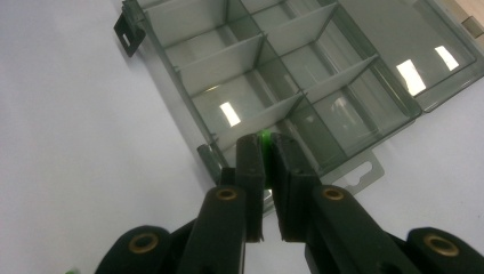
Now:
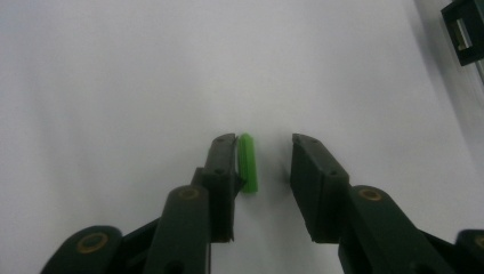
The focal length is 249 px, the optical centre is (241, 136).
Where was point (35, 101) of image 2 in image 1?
out of view
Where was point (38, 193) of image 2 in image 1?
out of view
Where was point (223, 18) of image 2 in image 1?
[55, 183]
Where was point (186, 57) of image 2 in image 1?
[25, 218]
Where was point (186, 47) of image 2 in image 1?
[25, 210]
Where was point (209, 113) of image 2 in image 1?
[44, 258]
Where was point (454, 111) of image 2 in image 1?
hidden
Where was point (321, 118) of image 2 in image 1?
hidden
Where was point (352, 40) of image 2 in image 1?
[150, 181]
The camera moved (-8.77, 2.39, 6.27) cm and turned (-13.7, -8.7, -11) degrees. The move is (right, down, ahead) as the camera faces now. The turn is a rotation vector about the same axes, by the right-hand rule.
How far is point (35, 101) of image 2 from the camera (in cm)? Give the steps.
In image 1: out of view, so can't triangulate
Depth by eye ≈ 11.6 cm
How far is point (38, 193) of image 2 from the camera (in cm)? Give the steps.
In image 1: out of view, so can't triangulate
Depth by eye ≈ 11.4 cm
